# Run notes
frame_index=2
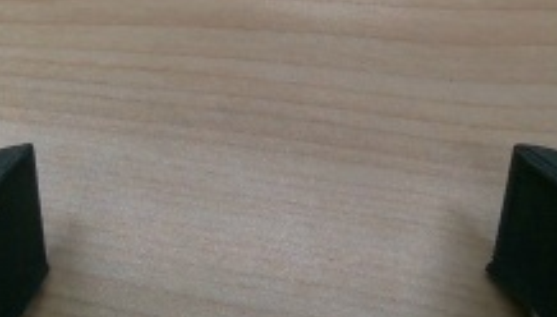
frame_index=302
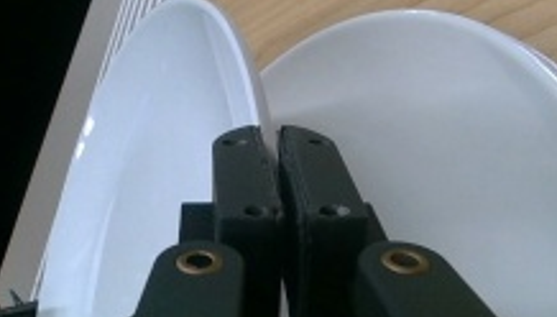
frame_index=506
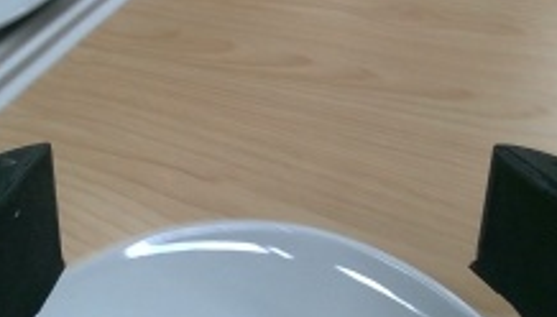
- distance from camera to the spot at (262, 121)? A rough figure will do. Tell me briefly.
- Maybe 28 cm.
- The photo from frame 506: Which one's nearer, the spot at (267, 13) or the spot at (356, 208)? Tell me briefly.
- Should be the spot at (356, 208).
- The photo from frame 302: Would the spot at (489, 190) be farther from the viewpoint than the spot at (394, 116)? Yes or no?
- No
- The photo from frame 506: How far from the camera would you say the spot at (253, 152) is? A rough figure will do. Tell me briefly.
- 27 cm from the camera.
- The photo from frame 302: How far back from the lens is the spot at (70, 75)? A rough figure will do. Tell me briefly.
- Estimated at 66 cm.
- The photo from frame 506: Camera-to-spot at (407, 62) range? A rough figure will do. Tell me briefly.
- Its depth is about 30 cm.
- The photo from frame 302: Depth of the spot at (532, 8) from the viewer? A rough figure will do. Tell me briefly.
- Roughly 16 cm from the viewpoint.
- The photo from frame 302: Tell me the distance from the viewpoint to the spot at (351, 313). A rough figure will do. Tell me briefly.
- It's roughly 8 cm from the lens.
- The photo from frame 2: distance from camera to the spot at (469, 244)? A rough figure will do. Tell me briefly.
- About 11 cm from the camera.
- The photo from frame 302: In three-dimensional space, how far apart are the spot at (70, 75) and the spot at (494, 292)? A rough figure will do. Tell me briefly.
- Best guess: 62 cm.
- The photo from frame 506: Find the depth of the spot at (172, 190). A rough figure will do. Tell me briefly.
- Its depth is about 26 cm.
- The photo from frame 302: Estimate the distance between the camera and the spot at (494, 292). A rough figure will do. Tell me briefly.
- About 14 cm from the camera.
